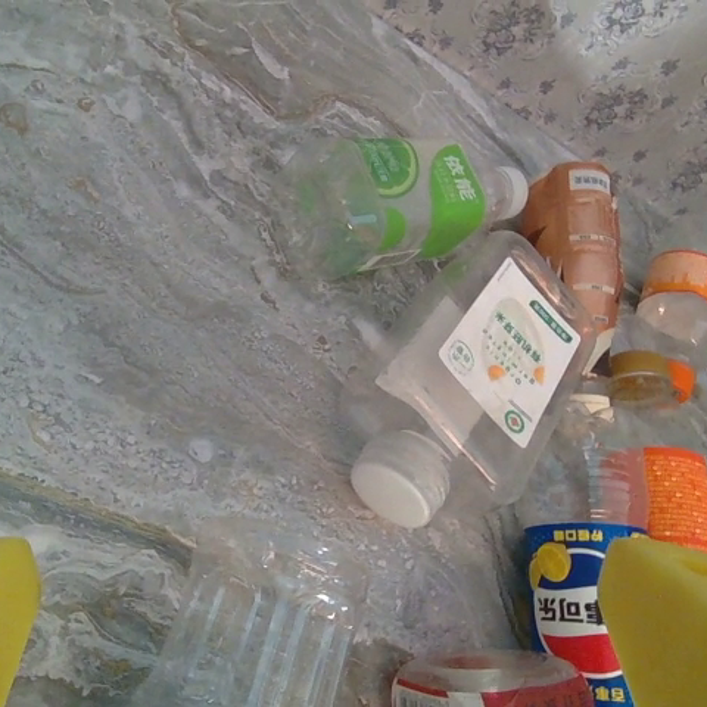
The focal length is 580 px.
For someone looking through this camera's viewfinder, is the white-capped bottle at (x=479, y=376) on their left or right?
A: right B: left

A: right

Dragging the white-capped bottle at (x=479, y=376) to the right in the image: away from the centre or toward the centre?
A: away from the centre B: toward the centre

A: away from the centre

